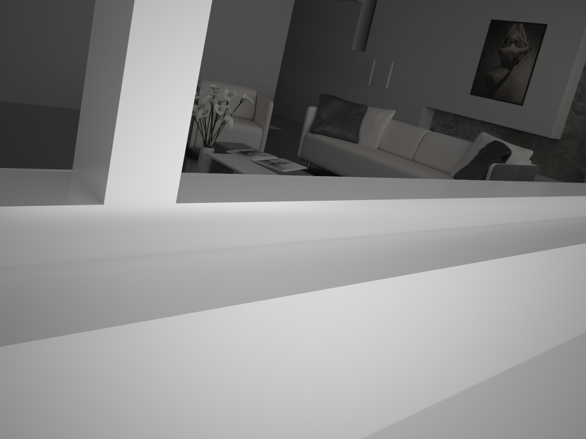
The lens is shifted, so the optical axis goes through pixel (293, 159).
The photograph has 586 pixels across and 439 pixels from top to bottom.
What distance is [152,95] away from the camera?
0.51 m

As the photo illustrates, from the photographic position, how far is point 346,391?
1.47m

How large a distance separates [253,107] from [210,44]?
1716mm

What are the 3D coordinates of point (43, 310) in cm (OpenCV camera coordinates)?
(-21, 12, 41)

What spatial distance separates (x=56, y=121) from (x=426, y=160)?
3.76m

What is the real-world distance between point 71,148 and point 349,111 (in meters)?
2.87

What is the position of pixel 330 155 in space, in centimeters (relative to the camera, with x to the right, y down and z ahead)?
(39, -4, 528)

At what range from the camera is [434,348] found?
68.4 inches

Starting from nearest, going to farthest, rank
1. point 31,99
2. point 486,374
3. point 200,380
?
point 200,380, point 486,374, point 31,99

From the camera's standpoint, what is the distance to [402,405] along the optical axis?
1.71 m

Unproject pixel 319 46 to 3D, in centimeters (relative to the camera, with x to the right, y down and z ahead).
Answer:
(48, -203, 909)

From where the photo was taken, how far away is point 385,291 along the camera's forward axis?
1.45m

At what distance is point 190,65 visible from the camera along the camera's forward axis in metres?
0.53

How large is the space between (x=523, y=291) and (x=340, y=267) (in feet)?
5.72

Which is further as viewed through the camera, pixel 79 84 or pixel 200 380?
pixel 79 84

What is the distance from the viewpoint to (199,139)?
16.2 ft

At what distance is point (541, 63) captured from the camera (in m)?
6.09

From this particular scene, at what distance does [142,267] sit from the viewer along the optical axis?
527 mm

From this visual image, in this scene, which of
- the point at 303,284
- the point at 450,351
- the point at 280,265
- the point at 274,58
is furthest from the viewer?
the point at 274,58

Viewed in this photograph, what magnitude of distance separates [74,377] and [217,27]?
634 cm

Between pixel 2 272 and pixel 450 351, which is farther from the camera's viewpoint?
pixel 450 351

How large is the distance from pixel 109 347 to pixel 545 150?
6.40 m

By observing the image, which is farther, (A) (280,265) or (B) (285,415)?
(B) (285,415)
